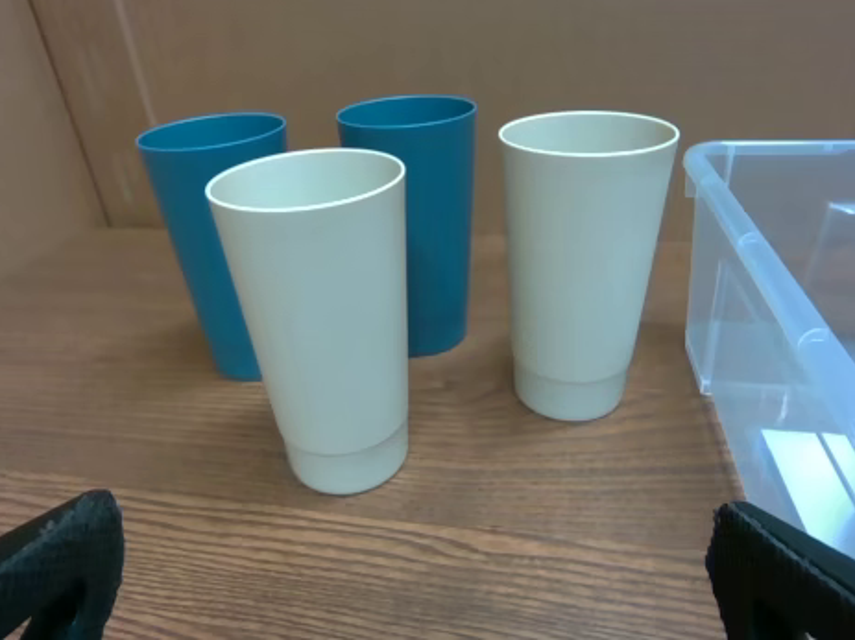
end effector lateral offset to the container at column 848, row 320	291 mm right
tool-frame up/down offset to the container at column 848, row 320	112 mm down
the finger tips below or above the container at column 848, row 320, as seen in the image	below
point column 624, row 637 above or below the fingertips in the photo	below
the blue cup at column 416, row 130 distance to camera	346 mm
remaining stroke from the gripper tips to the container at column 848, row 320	291 mm
